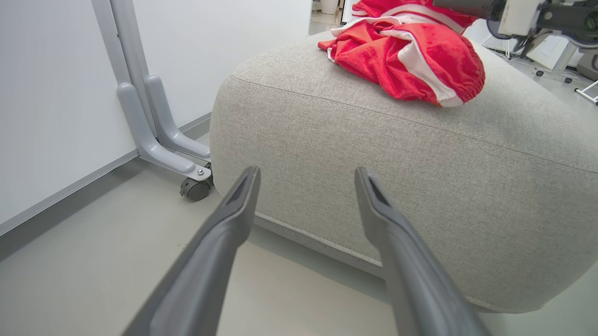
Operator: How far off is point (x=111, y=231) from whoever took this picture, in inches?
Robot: The distance from the camera to point (x=111, y=231) is 18.5 inches.
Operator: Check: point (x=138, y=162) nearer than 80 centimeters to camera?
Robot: yes
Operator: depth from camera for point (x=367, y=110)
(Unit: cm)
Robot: From where the picture was taken, point (x=367, y=110) is about 27.4 centimeters away.
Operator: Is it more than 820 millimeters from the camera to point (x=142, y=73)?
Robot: no
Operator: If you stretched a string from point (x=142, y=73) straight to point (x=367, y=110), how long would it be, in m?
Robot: distance from point (x=142, y=73) to point (x=367, y=110) is roughly 0.515 meters
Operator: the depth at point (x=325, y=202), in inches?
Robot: In camera coordinates, point (x=325, y=202) has a depth of 12.8 inches.
